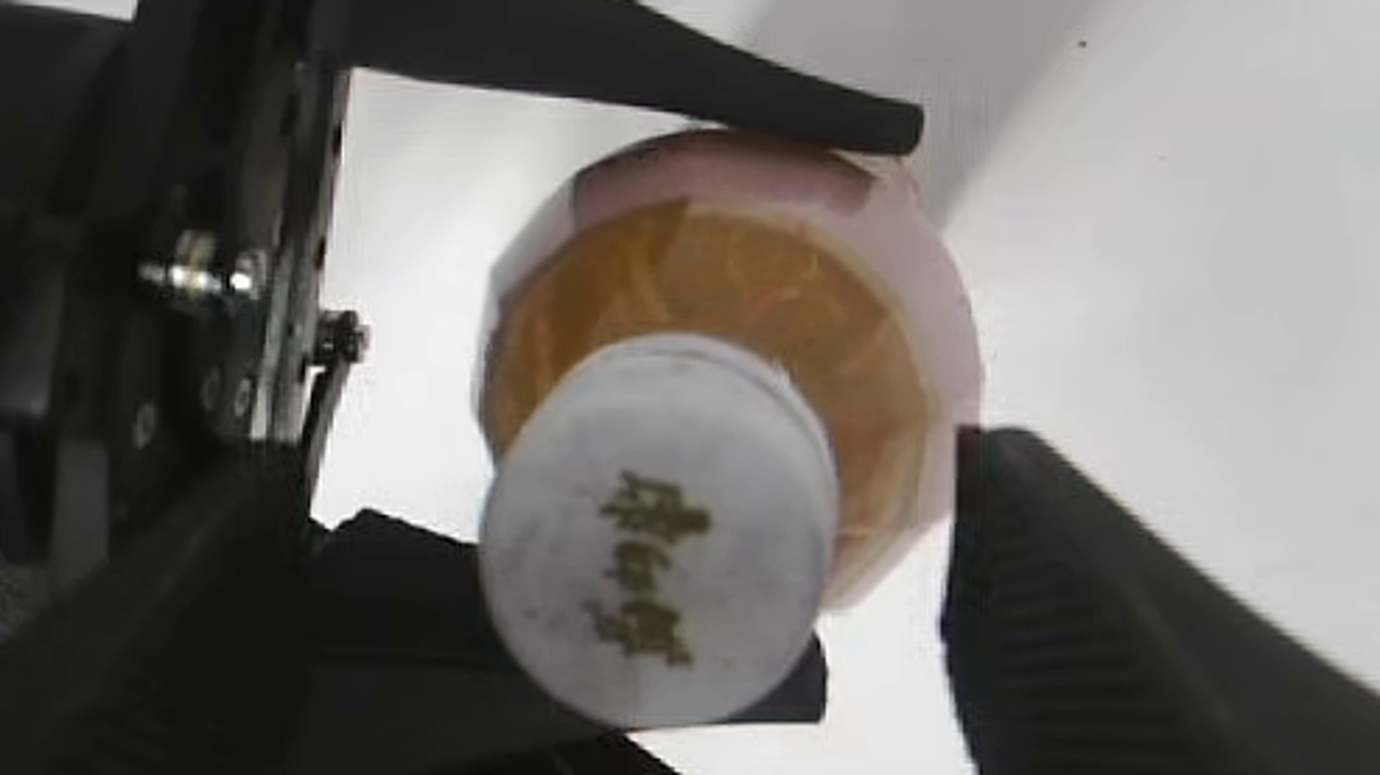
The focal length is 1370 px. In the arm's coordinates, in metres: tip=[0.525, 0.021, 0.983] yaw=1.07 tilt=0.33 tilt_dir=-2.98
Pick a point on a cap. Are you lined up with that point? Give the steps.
Cap: at (659, 530)
Where the gripper would land: (632, 534)
Gap right in the image ≈ 0.004 m
Gap up in the image ≈ 0.005 m
Image right, in the arm's axes = (cos(yaw), sin(yaw)) = (cos(1.07), sin(1.07)) = (0.480, 0.877)
Image up, in the arm's axes = (-sin(yaw), cos(yaw)) = (-0.877, 0.480)
Move = gap right × image right + gap up × image up = 0.004 × (0.480, 0.877) + 0.005 × (-0.877, 0.480) = (-0.002, 0.006) m
New position = tip + move = (0.525, 0.021) + (-0.002, 0.006) = (0.523, 0.027) m
Length of the move = √((-0.002)² + 0.006²) = 0.006 m
Lined up (within 0.02 m)? 0.006 < 0.02, so yes
